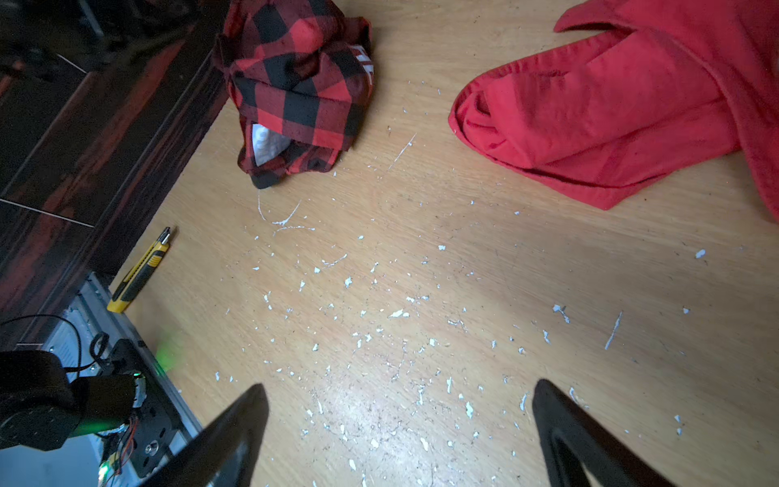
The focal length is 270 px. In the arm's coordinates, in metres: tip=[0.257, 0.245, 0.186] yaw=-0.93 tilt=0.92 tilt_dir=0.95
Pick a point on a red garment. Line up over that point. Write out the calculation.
Red garment: at (647, 98)
Going straight down, the gripper lands at: (461, 372)
Gap right in the image ≈ 0.165 m
Gap up in the image ≈ 0.181 m
Image right, in the arm's axes = (cos(yaw), sin(yaw)) = (cos(-0.93), sin(-0.93)) = (0.598, -0.802)
Image up, in the arm's axes = (-sin(yaw), cos(yaw)) = (0.802, 0.598)
Move = gap right * image right + gap up * image up = 0.165 * (0.598, -0.802) + 0.181 * (0.802, 0.598) = (0.244, -0.024) m
New position = tip + move = (0.257, 0.245) + (0.244, -0.024) = (0.501, 0.221) m
Length of the move = sqrt(0.244^2 + (-0.024)^2) = 0.245 m
Lined up before the move (within 0.02 m)? 0.245 >= 0.02, so no
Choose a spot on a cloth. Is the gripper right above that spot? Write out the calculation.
Cloth: at (290, 51)
Going straight down, the gripper lands at: (461, 372)
Gap right in the image ≈ -0.153 m
Gap up in the image ≈ 0.329 m
Image right, in the arm's axes = (cos(yaw), sin(yaw)) = (cos(-0.93), sin(-0.93)) = (0.598, -0.802)
Image up, in the arm's axes = (-sin(yaw), cos(yaw)) = (0.802, 0.598)
Move = gap right * image right + gap up * image up = -0.153 * (0.598, -0.802) + 0.329 * (0.802, 0.598) = (0.172, 0.319) m
New position = tip + move = (0.257, 0.245) + (0.172, 0.319) = (0.429, 0.564) m
Length of the move = sqrt(0.172^2 + 0.319^2) = 0.362 m
Lined up (within 0.02 m)? 0.362 >= 0.02, so no
